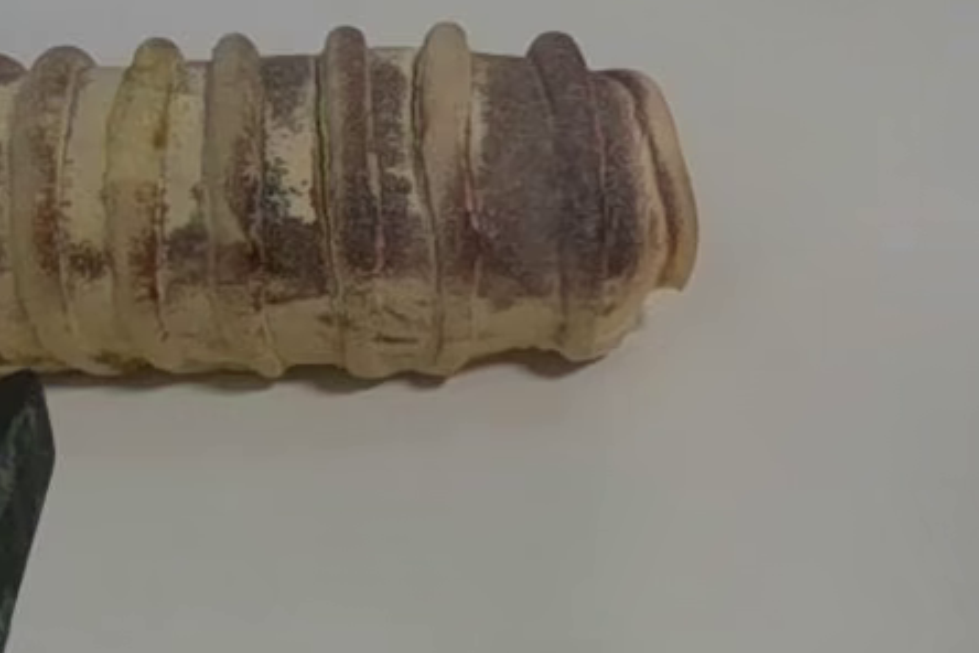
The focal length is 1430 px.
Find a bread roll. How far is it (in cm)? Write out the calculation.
Location: (259, 206)
Opposite edges: (250, 42), (265, 377)
Apparent size = √((265 − 250)² + (377 − 42)²) = 335 px
Physical size ≈ 6.7 cm
Distance = focal length × physical size / apparent size = 1430 × 6.7 / 335 = 28.6 cm
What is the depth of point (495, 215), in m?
0.266
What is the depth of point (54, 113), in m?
0.275
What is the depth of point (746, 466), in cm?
28.0
